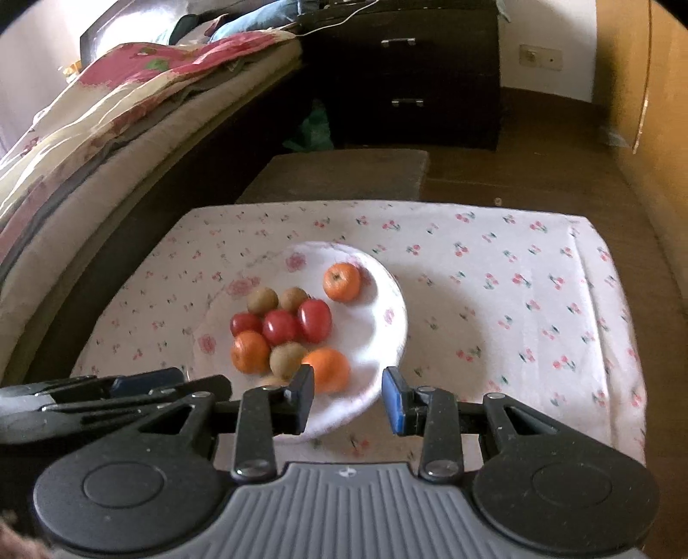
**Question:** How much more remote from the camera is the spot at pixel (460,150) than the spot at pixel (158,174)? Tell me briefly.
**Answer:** by 46.5 centimeters

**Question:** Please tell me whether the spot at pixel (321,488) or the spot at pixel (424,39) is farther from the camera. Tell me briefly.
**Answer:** Looks like the spot at pixel (424,39).

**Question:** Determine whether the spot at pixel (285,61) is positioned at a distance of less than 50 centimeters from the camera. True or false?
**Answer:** False.

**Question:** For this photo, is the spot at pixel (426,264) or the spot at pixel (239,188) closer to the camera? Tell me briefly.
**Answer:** I'd say the spot at pixel (426,264).

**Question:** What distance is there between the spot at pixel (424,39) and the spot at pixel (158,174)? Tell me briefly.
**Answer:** Roughly 74.9 centimeters in a straight line.

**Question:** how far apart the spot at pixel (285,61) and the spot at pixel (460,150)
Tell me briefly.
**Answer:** Looks like 59.8 centimeters.

